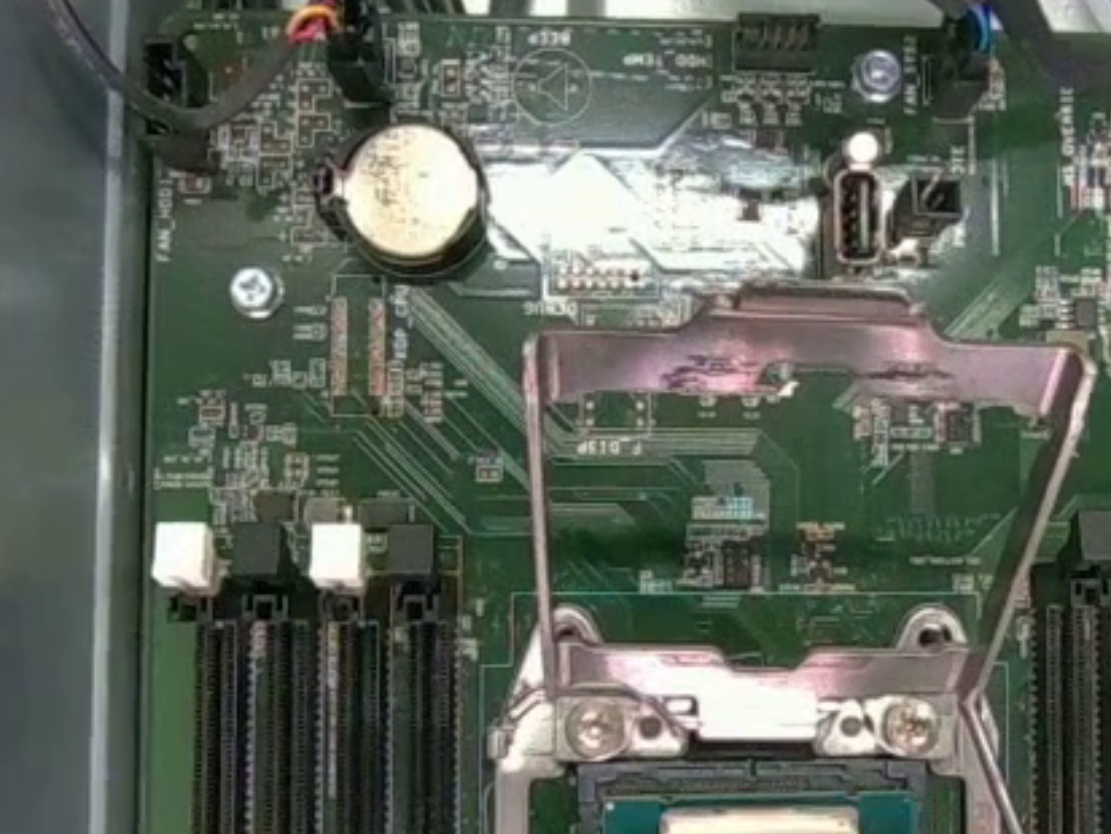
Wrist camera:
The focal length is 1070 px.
**Question:** In a mirror-image copy of the picture, is the coin battery at x=407, y=192 farther right than the open socket?
**Answer:** Yes

**Question:** If this photo were mirrored horizontally, which would appear on the left, the coin battery at x=407, y=192 or the open socket?
**Answer:** The open socket

**Question:** If pixel rows were numbered from the bottom of the photo upward, which of the coin battery at x=407, y=192 or the open socket would sit on a higher-numbered row?
**Answer:** The coin battery

